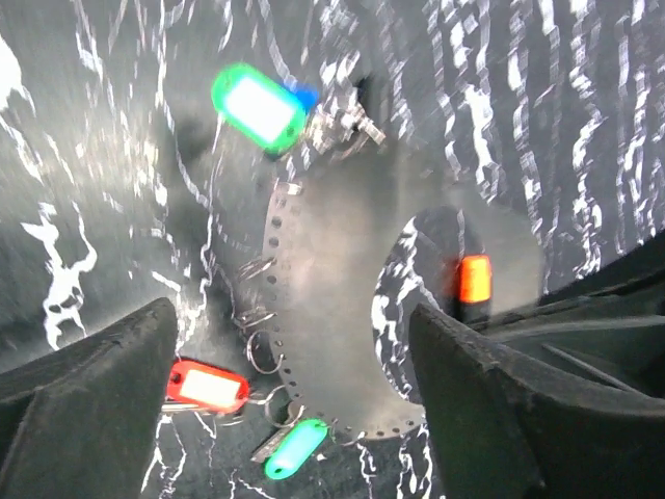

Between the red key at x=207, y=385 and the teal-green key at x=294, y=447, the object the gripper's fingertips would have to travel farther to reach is the teal-green key.
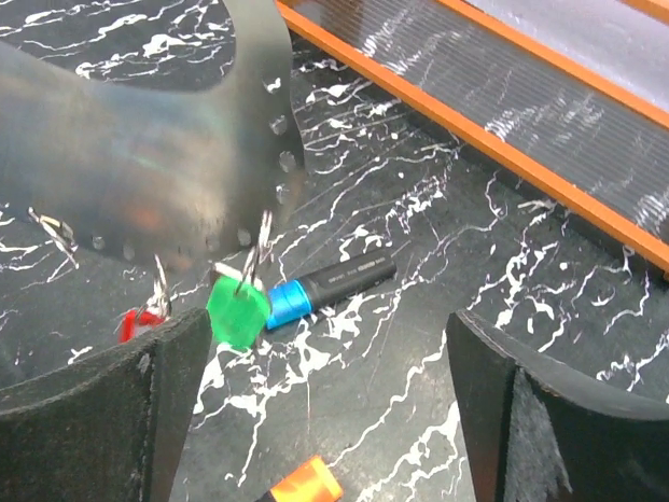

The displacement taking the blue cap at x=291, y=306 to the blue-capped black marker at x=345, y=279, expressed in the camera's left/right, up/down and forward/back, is 3.6 centimeters right, 1.8 centimeters up and 1.6 centimeters forward.
